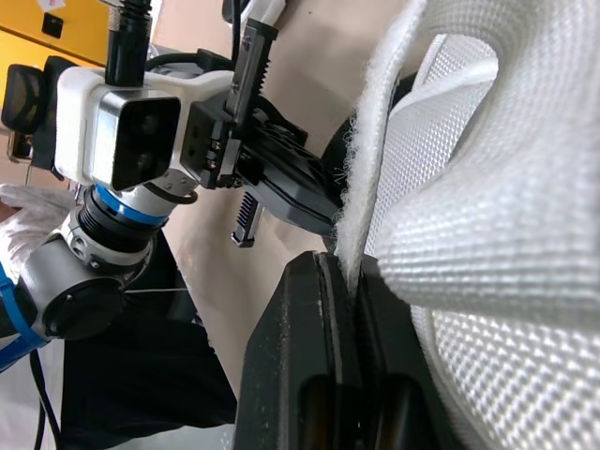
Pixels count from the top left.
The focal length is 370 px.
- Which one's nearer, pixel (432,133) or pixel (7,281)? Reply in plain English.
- Pixel (432,133) is nearer the lens.
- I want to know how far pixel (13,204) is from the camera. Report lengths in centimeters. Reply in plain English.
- It's 99.0 centimetres away.
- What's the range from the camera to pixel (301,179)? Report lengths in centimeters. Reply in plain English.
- I'd estimate 16.0 centimetres.
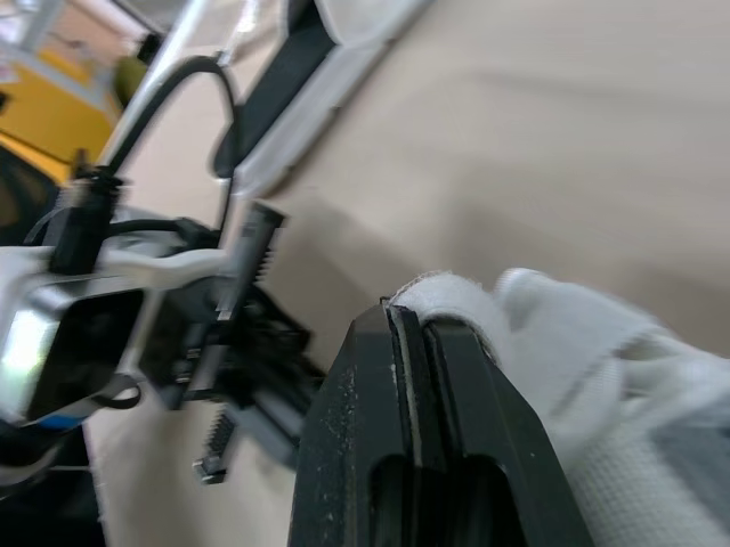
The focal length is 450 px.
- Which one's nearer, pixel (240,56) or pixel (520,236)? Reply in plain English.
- Pixel (520,236) is nearer the lens.
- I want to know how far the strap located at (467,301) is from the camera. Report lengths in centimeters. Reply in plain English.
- It's 9.1 centimetres away.
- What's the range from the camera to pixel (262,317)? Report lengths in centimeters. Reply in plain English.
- I'd estimate 18.5 centimetres.
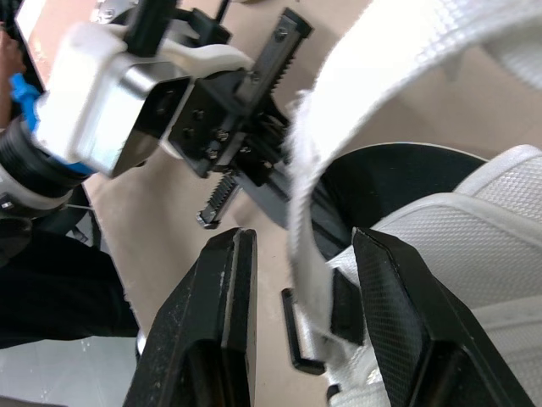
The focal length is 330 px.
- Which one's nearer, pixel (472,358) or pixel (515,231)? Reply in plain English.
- Pixel (472,358) is nearer the lens.
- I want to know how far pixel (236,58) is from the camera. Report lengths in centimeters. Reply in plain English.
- It's 16.4 centimetres away.
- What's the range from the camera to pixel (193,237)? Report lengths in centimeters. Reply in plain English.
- I'd estimate 24.6 centimetres.
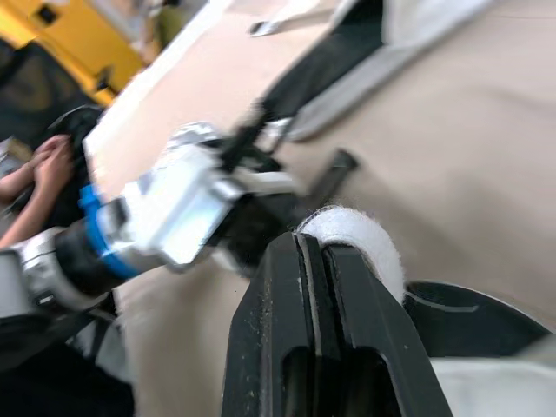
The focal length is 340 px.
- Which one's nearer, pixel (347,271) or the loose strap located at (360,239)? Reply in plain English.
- Pixel (347,271) is nearer the lens.
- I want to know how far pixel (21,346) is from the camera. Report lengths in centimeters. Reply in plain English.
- It's 23.7 centimetres away.
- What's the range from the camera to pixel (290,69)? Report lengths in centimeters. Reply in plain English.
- I'd estimate 33.4 centimetres.
